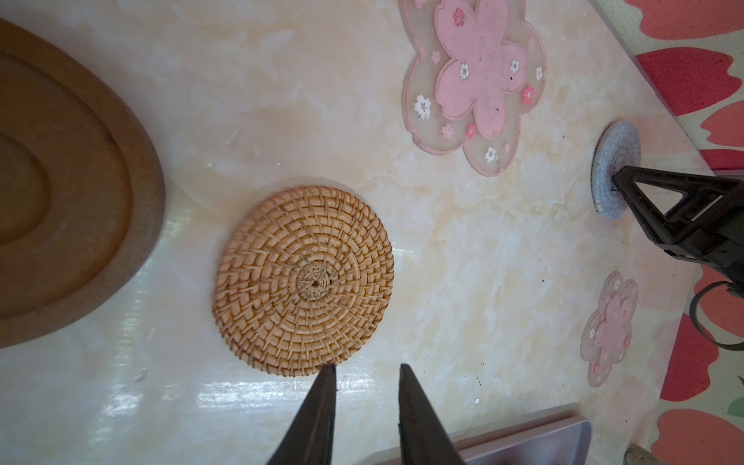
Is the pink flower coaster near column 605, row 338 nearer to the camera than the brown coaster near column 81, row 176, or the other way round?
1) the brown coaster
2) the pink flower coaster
1
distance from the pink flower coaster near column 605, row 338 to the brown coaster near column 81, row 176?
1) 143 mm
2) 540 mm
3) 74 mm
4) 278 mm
2
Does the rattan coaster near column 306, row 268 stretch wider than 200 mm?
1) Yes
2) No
2
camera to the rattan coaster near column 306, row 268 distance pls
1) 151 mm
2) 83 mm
1
